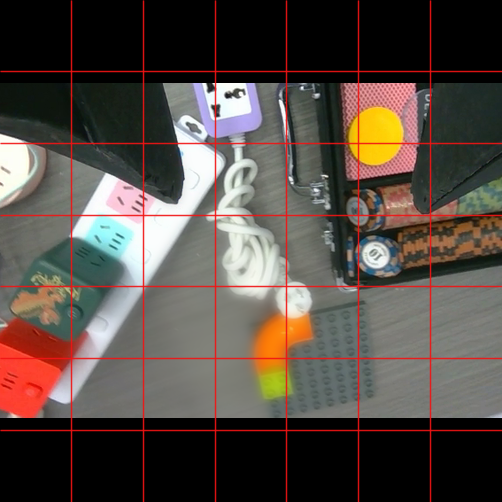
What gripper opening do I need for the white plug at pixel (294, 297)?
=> 38 mm.
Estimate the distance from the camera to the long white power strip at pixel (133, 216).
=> 334 mm.
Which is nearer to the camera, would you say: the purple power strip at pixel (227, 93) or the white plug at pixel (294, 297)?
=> The purple power strip.
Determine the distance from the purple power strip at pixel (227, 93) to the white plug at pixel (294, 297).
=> 188 mm.
